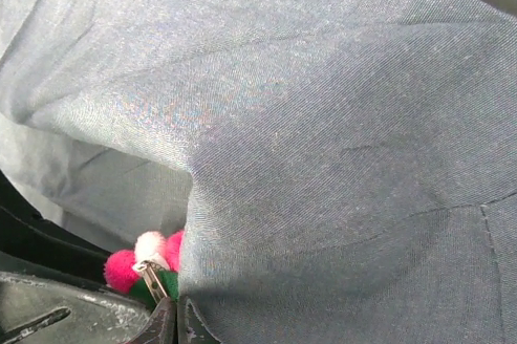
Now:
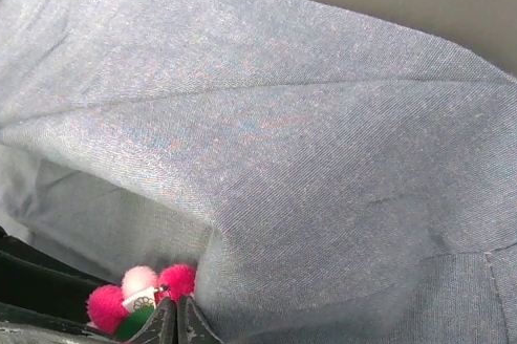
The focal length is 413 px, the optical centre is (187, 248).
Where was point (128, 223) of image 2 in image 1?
[146, 198]
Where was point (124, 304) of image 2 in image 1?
[135, 268]
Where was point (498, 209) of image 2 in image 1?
[498, 157]
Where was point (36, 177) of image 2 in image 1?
[69, 160]
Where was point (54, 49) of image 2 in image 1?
[81, 39]
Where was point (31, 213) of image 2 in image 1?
[65, 193]
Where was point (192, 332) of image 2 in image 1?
on the gripper
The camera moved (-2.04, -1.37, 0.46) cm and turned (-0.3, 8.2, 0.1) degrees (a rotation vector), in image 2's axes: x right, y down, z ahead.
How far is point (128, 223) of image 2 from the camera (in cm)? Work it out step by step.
Match in image 1: (146, 198)
Lens distortion: small
With the camera's turn undone = (146, 198) rotated by (0.3, -8.2, -0.1) degrees = (85, 195)
Disparity in x = 85 - 128 = -43 px
Pixels from centre = 85 - 187 = -102 px
Depth = (focal length * move right - pixels from centre * move ahead) / disparity = (413 * (-2.04) - (-102) * 0.46) / (-43) = (-842.52 - (-46.92)) / (-43) = -795.6 / (-43) = 18.5 cm
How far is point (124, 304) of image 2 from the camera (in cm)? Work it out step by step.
Match in image 1: (135, 268)
Lens distortion: small
With the camera's turn undone = (135, 268) rotated by (0.3, -8.2, -0.1) degrees = (73, 267)
Disparity in x = 73 - 124 = -51 px
Pixels from centre = 73 - 187 = -114 px
Depth = (focal length * move right - pixels from centre * move ahead) / disparity = (413 * (-2.04) - (-114) * 0.46) / (-51) = (-842.52 - (-52.44)) / (-51) = -790.08 / (-51) = 15.5 cm
